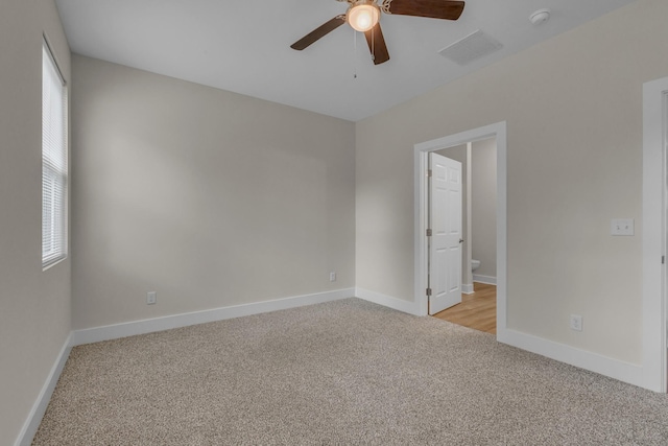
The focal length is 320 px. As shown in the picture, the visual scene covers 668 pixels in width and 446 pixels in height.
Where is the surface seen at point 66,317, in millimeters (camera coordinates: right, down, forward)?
(-2230, 782, 2646)

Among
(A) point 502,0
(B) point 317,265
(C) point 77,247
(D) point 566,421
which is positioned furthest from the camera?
(B) point 317,265

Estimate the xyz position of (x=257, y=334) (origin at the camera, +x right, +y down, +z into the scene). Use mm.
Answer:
(-770, 1120, 3188)

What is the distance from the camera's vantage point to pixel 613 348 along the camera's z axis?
232cm

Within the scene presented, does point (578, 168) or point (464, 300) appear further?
point (464, 300)

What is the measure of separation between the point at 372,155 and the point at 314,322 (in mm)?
2413

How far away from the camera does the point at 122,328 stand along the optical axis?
3.08 meters

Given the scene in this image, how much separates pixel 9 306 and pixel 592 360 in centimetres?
360

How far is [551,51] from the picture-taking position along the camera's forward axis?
104 inches

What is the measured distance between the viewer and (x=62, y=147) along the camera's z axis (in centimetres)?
266

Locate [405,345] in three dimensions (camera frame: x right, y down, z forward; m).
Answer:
(0.66, 1.13, 2.94)

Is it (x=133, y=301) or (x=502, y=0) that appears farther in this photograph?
(x=133, y=301)

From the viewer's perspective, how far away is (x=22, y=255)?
156cm

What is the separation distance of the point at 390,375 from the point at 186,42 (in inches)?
125

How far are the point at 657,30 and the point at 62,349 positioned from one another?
4845 millimetres

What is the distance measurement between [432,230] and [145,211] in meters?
3.18

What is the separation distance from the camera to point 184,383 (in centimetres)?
223

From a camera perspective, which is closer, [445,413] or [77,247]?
[445,413]

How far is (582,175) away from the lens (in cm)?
247

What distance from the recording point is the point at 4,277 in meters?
1.35

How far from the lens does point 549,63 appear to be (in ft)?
8.70

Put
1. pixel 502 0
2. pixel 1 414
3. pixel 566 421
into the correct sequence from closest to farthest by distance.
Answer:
pixel 1 414
pixel 566 421
pixel 502 0

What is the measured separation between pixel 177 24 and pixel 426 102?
2.62 m
